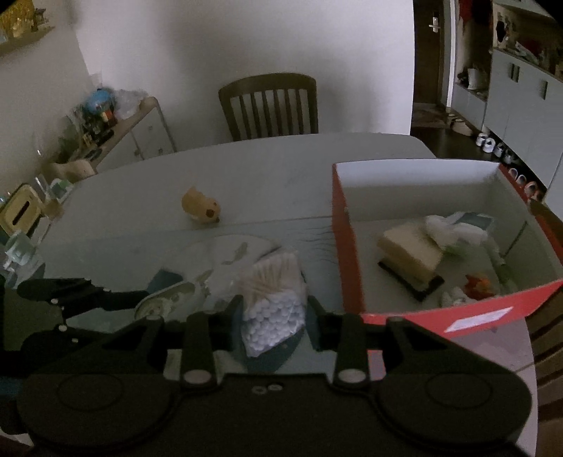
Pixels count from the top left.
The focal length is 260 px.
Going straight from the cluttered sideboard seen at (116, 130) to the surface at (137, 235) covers 78.8 centimetres.
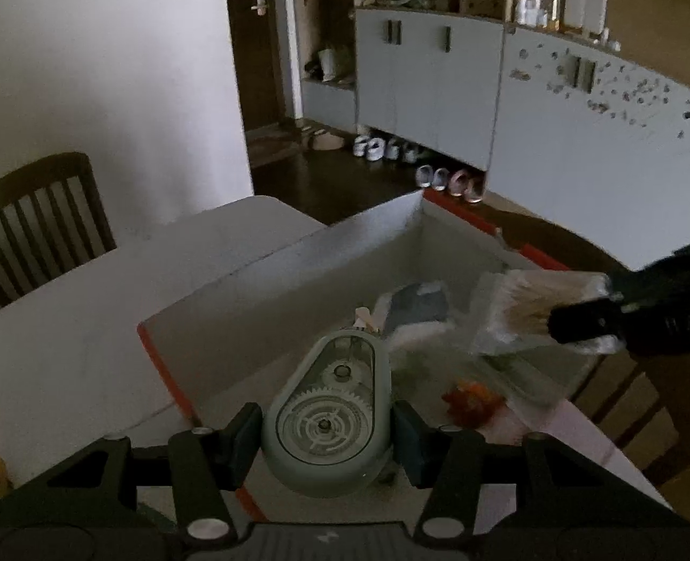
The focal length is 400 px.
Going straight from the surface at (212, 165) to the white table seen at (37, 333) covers 95.1 centimetres.
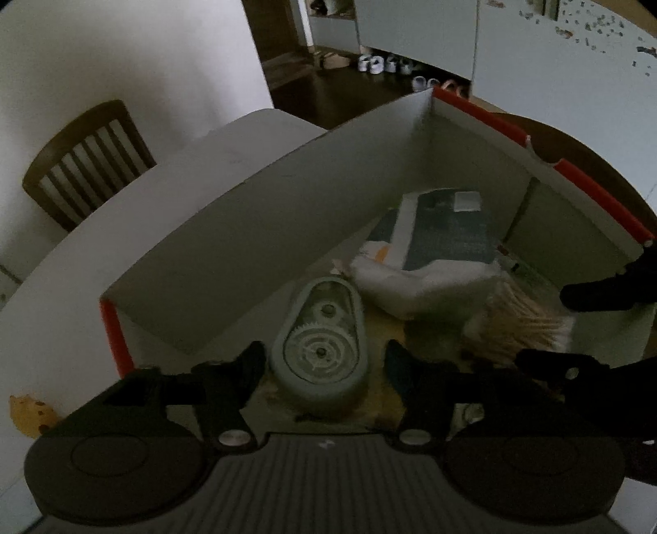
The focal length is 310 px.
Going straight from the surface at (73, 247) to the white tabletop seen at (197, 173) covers 22.4 centimetres.
